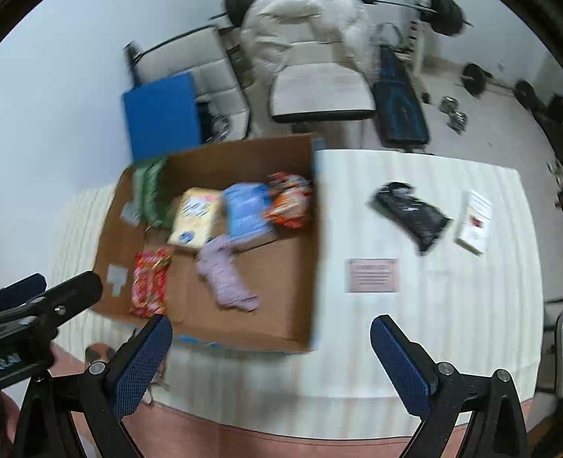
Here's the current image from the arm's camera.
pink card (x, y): 372,276
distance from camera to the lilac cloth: 12.4 inches
